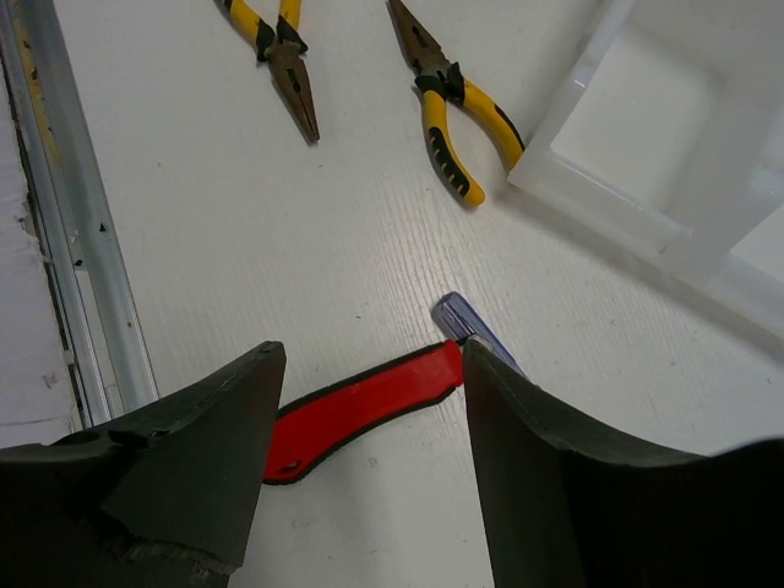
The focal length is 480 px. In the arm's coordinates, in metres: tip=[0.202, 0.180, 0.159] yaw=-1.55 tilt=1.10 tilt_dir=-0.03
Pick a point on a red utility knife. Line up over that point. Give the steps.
Red utility knife: at (314, 425)
Going straight down, the gripper lands at: (356, 377)
Error right in the picture ≈ -0.024 m
Error up in the picture ≈ -0.028 m
Picture right, in the arm's axes = (cos(yaw), sin(yaw)) = (cos(-1.55), sin(-1.55)) = (0.021, -1.000)
Picture up, in the arm's axes = (-sin(yaw), cos(yaw)) = (1.000, 0.021)
Move = error right × picture right + error up × picture up = -0.024 × (0.021, -1.000) + (-0.028) × (1.000, 0.021) = (-0.029, 0.023) m
Target = tip + move = (0.202, 0.180) + (-0.029, 0.023) = (0.173, 0.203) m
Distance to move = √((-0.029)² + 0.023²) = 0.037 m
Lined up to begin with (within 0.02 m)? 0.037 ≥ 0.02, so no
